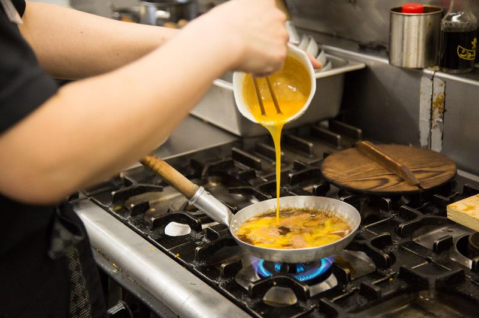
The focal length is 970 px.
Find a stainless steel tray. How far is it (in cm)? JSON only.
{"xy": [243, 127], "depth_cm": 197.4}
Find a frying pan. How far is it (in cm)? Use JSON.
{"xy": [257, 209], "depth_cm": 158.9}
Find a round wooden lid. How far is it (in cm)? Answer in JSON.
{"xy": [381, 176], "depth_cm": 171.5}
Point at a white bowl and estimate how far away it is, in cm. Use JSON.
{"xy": [243, 75], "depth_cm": 157.2}
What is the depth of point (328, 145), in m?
1.999
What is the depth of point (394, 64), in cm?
190.7
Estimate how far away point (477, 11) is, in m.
1.788
